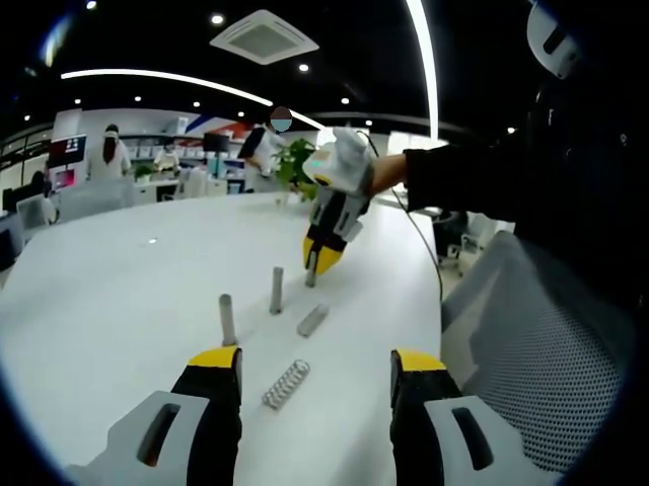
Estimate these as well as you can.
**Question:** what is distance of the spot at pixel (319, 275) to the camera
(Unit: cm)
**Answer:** Around 37.2cm.

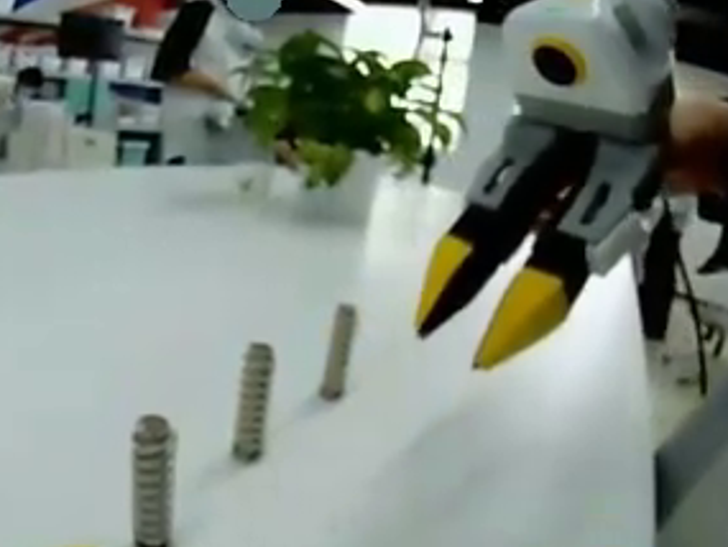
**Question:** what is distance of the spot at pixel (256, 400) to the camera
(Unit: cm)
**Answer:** Around 23.9cm.

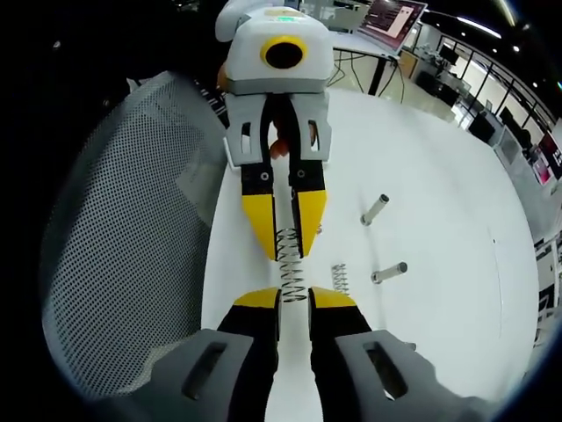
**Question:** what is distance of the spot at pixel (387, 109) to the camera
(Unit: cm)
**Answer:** Around 42.6cm.

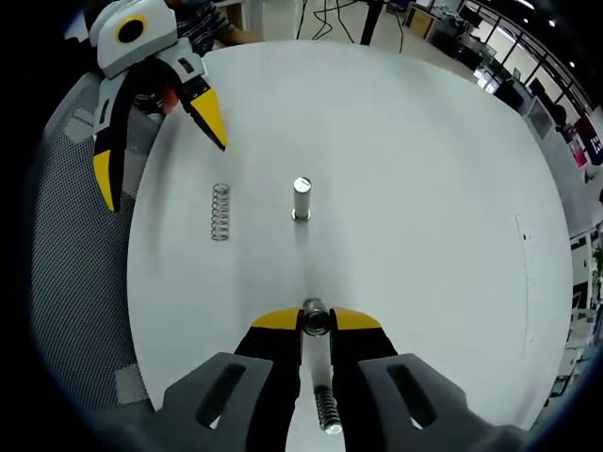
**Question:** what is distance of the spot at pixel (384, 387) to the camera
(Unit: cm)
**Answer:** Around 4.1cm.

